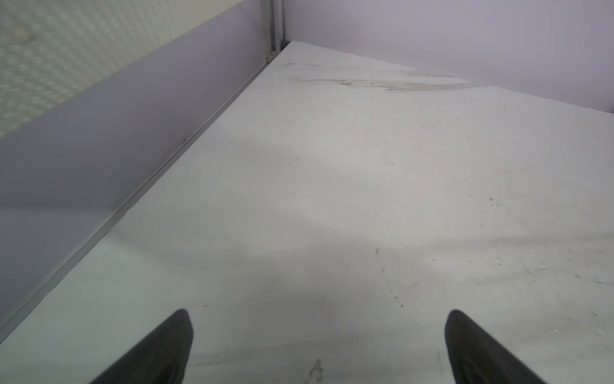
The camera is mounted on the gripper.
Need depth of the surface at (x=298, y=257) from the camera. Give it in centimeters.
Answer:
19.7 cm
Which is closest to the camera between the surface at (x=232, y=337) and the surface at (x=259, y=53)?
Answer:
The surface at (x=232, y=337)
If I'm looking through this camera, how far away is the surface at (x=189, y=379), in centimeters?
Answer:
15.4 cm
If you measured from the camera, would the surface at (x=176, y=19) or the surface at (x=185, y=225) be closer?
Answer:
The surface at (x=176, y=19)
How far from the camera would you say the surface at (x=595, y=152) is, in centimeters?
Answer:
27.4 cm
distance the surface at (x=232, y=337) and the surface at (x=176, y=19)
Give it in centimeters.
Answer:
16.5 cm
